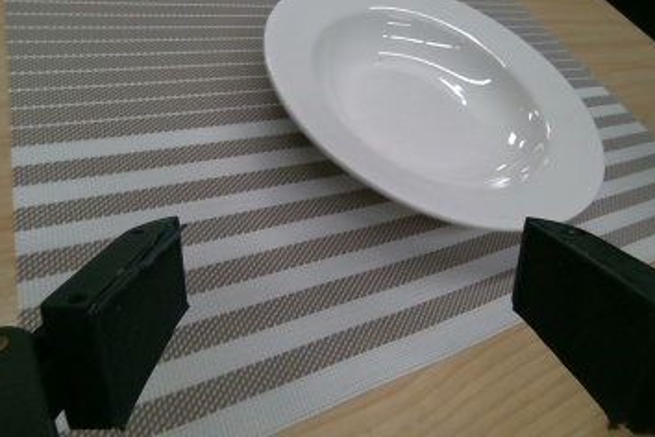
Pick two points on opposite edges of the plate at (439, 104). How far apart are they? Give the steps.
Actual size ≈ 20.0 cm
Opposite edges: (267, 20), (598, 186)
Size in pixels = √((598 − 267)² + (186 − 20)²) = 370 px
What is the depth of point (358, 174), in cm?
17.4
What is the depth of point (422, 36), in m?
0.284
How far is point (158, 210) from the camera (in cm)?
18.0
